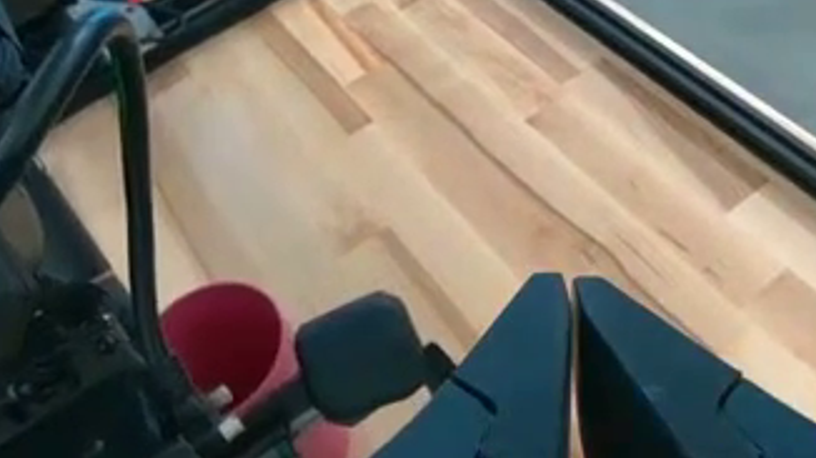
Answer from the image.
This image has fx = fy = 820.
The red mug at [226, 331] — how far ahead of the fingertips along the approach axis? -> 27.3cm from the fingertips.
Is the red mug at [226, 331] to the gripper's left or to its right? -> For the red mug at [226, 331], it's left.
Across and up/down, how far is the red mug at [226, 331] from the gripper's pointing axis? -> Go 15.8cm left and 17.3cm down.
